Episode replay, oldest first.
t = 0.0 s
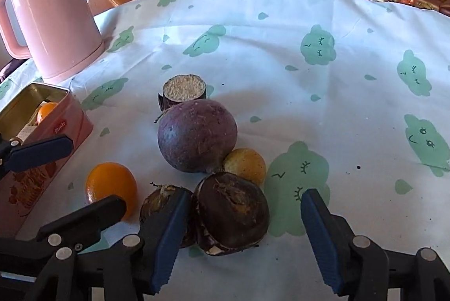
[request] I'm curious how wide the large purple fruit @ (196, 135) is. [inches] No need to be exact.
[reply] 2 inches.
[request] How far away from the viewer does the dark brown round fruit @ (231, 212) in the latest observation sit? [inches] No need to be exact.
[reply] 4 inches.
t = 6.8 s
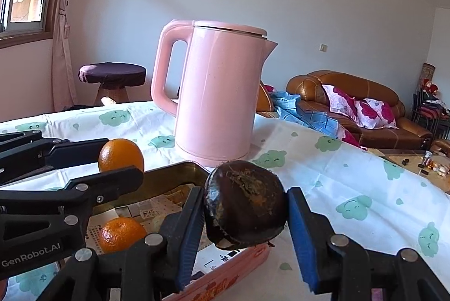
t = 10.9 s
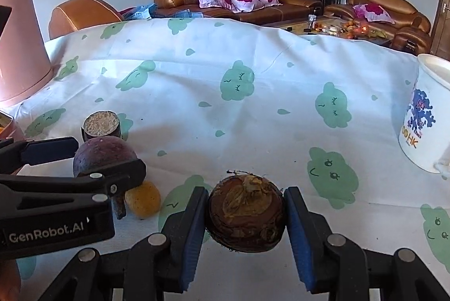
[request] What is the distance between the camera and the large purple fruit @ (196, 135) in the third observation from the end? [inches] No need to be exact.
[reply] 5 inches.
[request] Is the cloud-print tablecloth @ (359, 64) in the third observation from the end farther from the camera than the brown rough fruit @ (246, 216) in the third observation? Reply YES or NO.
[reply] YES.
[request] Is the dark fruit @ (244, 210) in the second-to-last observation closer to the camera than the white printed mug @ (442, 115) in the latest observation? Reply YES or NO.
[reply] YES.
